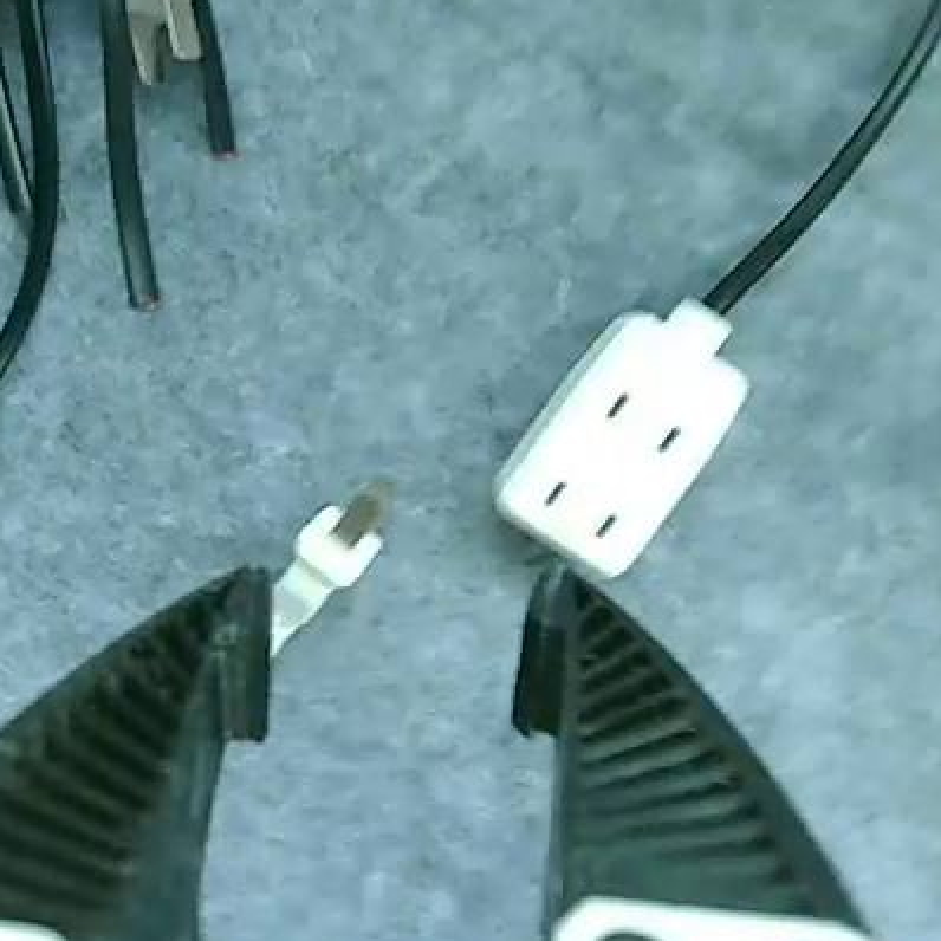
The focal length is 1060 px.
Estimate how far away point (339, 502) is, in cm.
23.4
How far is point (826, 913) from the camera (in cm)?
7.8
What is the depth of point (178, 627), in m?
0.119
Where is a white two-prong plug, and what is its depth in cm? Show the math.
Location: (339, 542)
Edge pixels: (298, 537), (348, 587)
Size in the image = sqrt((348 - 298)^2 + (587 - 537)^2) = 71 px
True size ≈ 1.4 cm
Depth = focal length * true size / size in the image = 1060 * 1.4 / 71 = 20.9 cm
